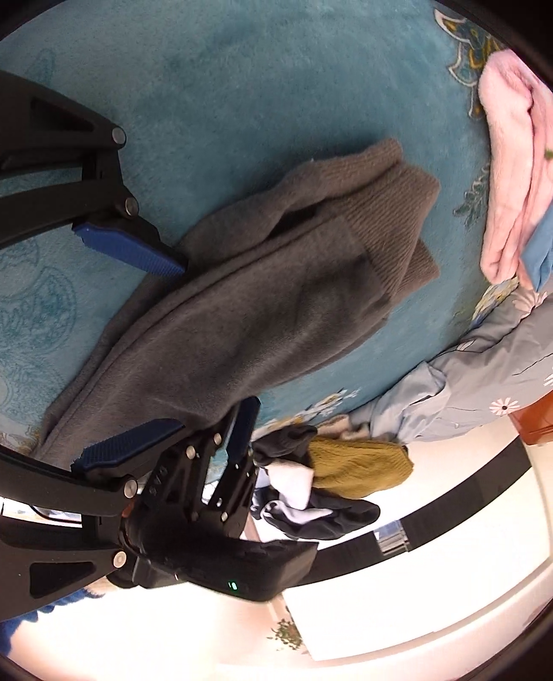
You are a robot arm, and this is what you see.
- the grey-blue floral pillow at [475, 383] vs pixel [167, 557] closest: pixel [167, 557]
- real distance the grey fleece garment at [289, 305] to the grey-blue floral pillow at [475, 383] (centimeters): 53.2
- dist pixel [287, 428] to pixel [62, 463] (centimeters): 33.4
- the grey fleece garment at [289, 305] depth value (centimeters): 11.7
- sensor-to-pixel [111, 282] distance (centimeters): 11.7
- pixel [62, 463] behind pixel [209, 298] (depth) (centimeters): 7.3
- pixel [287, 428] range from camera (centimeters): 41.3
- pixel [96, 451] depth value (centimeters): 7.2
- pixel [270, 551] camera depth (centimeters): 12.8
